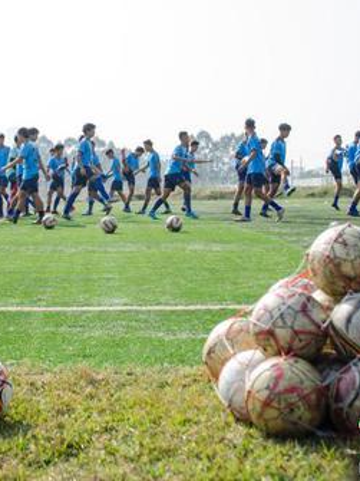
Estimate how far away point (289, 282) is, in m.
4.465
